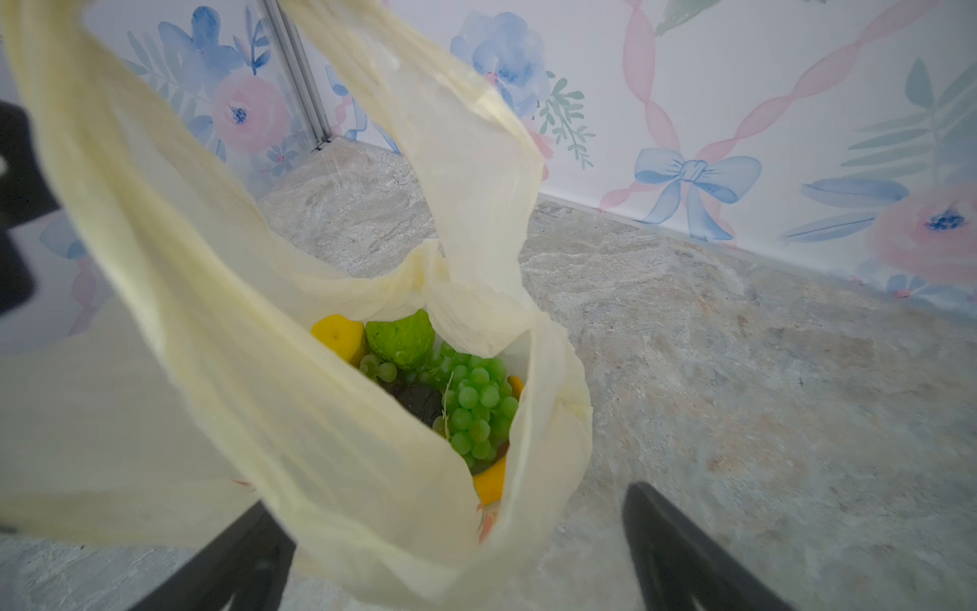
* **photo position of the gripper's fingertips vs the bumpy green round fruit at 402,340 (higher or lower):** lower
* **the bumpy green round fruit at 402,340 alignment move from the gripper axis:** 6.8 centimetres left, then 9.6 centimetres down
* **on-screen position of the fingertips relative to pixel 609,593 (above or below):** above
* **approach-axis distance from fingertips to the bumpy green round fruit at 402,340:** 23.2 centimetres
